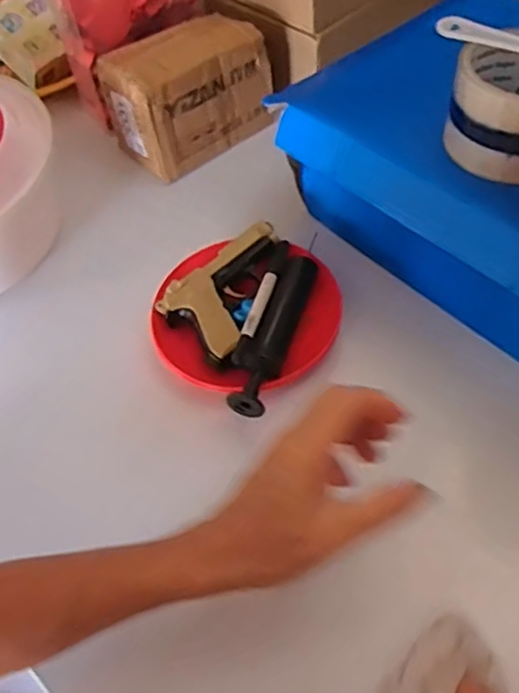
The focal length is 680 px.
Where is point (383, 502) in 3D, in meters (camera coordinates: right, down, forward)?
(0.063, 0.079, 0.345)

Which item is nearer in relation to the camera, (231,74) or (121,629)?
(121,629)

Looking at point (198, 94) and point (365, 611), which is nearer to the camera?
point (365, 611)

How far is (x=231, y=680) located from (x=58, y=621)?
13.5cm

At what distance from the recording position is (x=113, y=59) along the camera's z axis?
24.74 inches

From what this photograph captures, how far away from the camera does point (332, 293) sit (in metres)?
0.534

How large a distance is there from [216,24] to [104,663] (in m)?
0.559

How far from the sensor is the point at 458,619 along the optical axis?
0.393 meters

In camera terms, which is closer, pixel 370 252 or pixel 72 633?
pixel 72 633

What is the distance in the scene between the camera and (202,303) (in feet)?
1.715

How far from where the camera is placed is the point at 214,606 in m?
0.435

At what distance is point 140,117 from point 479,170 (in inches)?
12.63

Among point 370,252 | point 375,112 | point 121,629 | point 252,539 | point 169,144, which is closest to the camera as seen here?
point 252,539

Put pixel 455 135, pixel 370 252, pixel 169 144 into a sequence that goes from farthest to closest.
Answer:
pixel 169 144 → pixel 370 252 → pixel 455 135

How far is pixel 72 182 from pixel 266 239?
22.6 centimetres

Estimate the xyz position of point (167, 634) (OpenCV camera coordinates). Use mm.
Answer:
(-56, 177, 422)

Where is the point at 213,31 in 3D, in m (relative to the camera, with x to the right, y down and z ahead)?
(-0.044, -0.301, 0.644)

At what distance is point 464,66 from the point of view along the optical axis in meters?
0.434

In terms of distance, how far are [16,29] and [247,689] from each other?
0.666m

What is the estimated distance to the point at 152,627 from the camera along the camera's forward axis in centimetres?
42.0

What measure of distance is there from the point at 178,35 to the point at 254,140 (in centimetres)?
12.3

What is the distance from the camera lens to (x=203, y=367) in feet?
1.700

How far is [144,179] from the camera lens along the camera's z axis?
67.4 cm
